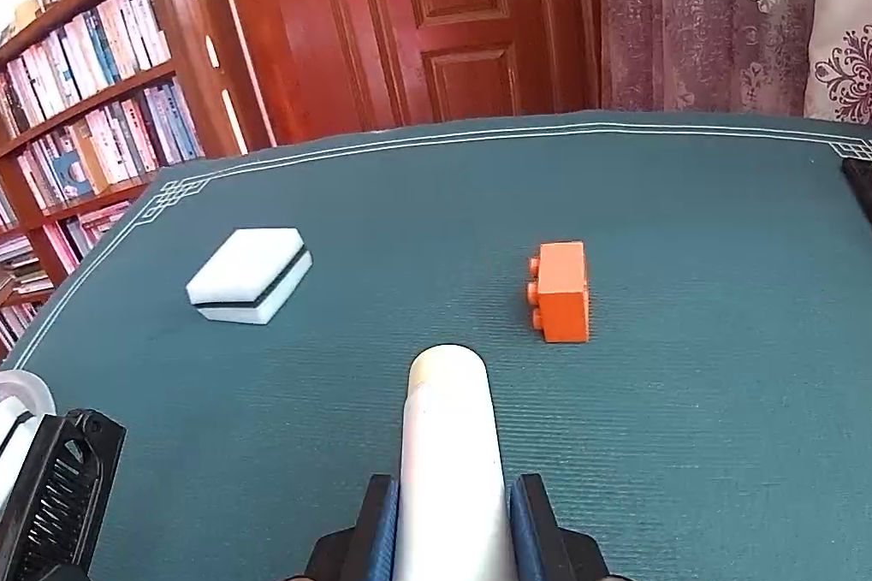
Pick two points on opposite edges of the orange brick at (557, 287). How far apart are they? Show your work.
Real size ≈ 4.3 cm
Opposite edges: (557, 242), (557, 341)
Size in the image = 341 - 242 = 99 px
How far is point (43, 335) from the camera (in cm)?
33.0
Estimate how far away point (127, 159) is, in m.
1.064
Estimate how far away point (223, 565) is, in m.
0.177
